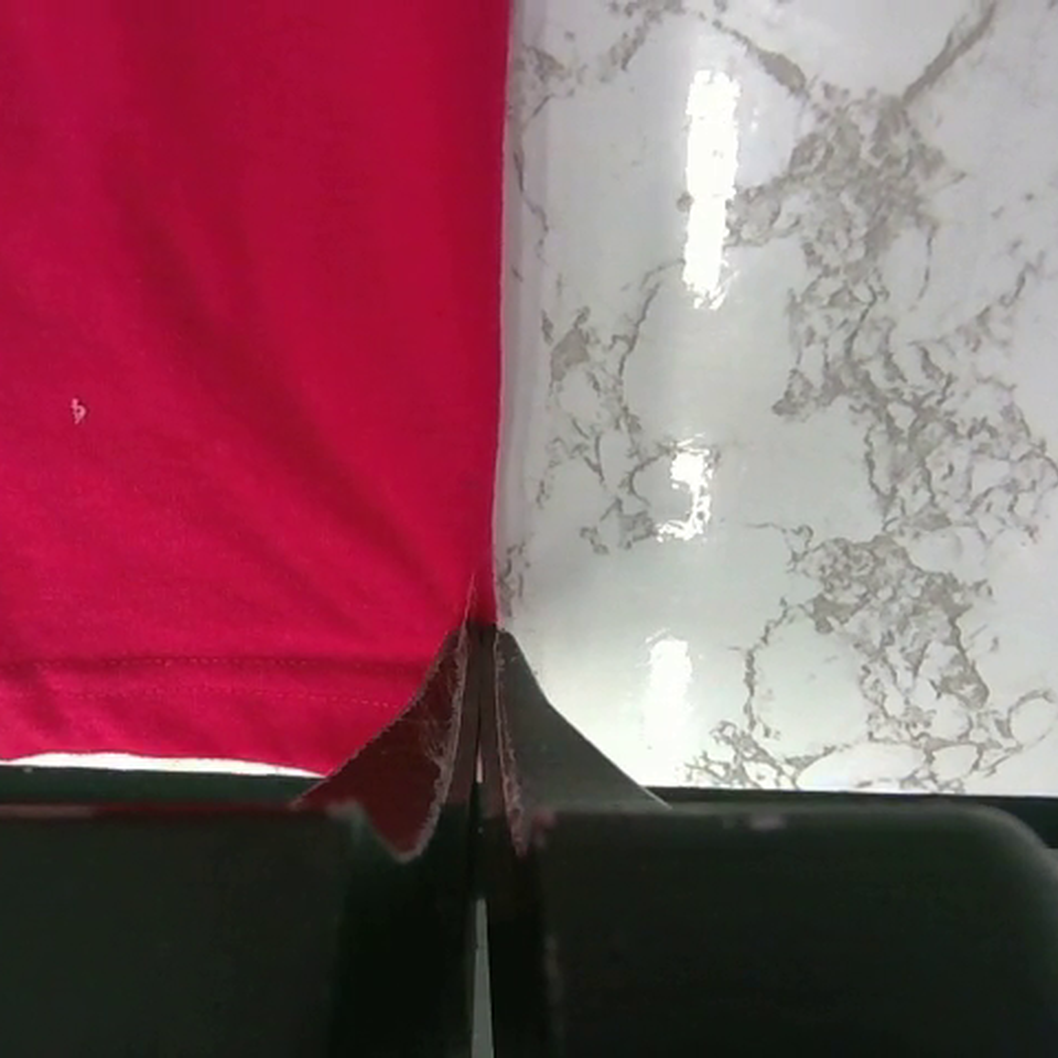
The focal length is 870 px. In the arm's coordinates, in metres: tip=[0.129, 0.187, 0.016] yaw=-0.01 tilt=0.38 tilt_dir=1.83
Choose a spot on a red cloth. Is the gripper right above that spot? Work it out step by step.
Red cloth: at (146, 265)
Where the gripper would land: (486, 621)
Error right in the picture ≈ -0.051 m
Error up in the picture ≈ 0.063 m
Picture right, in the arm's axes = (cos(yaw), sin(yaw)) = (cos(-0.01), sin(-0.01)) = (1.000, -0.010)
Picture up, in the arm's axes = (-sin(yaw), cos(yaw)) = (0.010, 1.000)
Move = error right × picture right + error up × picture up = -0.051 × (1.000, -0.010) + 0.063 × (0.010, 1.000) = (-0.050, 0.064) m
Goal = tip + move = (0.129, 0.187) + (-0.050, 0.064) = (0.079, 0.251) m
Distance to move = √((-0.050)² + 0.064²) = 0.081 m
Lined up (within 0.02 m)? 0.081 ≥ 0.02, so no
